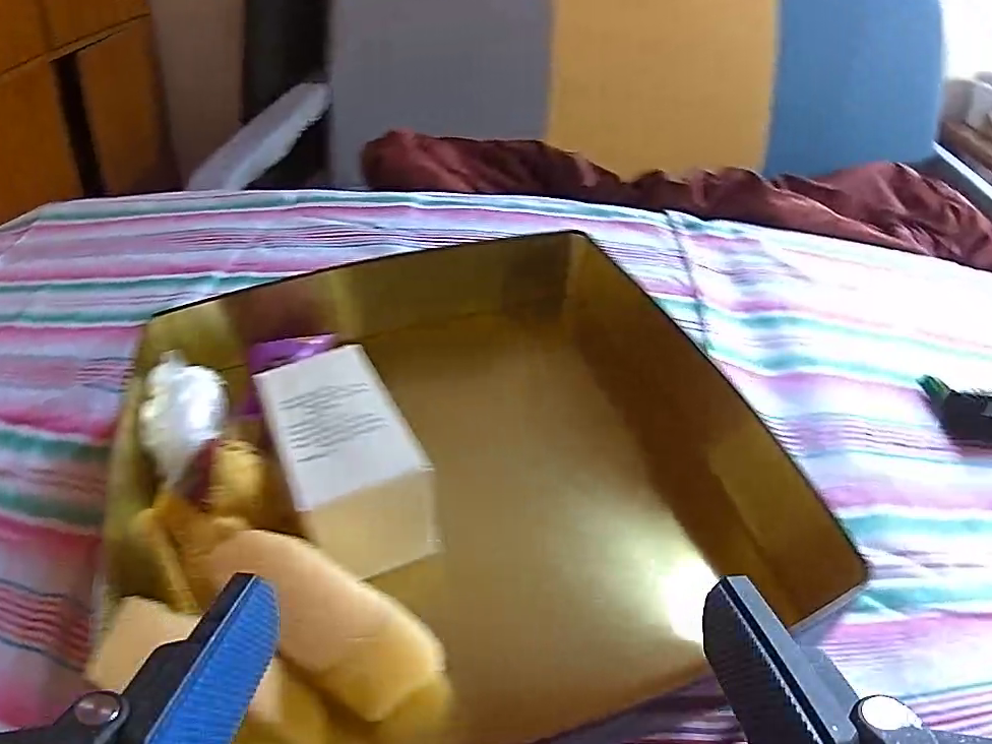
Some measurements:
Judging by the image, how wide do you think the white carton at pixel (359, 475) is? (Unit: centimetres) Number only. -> 5.3
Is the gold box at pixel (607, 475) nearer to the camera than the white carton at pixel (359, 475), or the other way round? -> white carton
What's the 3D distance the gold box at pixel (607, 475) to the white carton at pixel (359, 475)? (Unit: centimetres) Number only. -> 12.9
